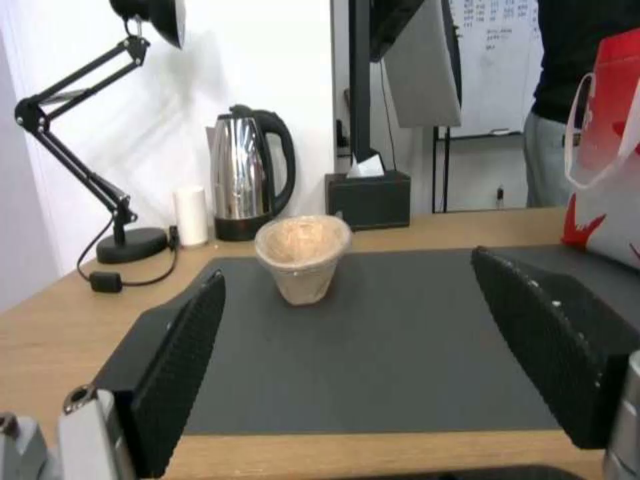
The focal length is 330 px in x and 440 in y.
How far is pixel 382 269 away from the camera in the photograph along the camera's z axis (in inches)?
22.62

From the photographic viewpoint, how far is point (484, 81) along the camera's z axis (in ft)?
8.482

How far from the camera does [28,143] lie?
86.3 centimetres

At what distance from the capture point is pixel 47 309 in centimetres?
50.2

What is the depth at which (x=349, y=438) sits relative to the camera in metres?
0.261

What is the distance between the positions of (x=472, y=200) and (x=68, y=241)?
2950 mm

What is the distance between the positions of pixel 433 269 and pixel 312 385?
32.0 centimetres

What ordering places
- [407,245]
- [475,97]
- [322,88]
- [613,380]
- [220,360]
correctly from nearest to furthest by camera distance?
[613,380]
[220,360]
[407,245]
[322,88]
[475,97]

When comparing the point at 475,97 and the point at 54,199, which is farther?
the point at 475,97

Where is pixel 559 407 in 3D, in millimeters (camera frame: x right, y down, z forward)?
(62, 31, 82)

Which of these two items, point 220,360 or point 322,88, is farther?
point 322,88

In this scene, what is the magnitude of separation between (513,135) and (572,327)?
10.286ft

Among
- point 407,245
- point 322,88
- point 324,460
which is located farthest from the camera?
point 322,88

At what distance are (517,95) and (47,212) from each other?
118.71 inches

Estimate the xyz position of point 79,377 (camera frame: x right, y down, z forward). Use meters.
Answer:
(-0.261, 0.109, 0.349)

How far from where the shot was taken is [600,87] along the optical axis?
0.492 m

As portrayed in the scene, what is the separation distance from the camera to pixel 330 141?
2.805 ft

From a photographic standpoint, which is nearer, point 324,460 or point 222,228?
point 324,460

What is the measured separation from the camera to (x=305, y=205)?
0.894 m

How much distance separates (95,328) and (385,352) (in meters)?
0.388

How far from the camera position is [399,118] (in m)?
2.080

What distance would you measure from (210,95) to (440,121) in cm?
142.5

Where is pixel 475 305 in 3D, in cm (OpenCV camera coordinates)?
(21.4, 6.3, 44.4)
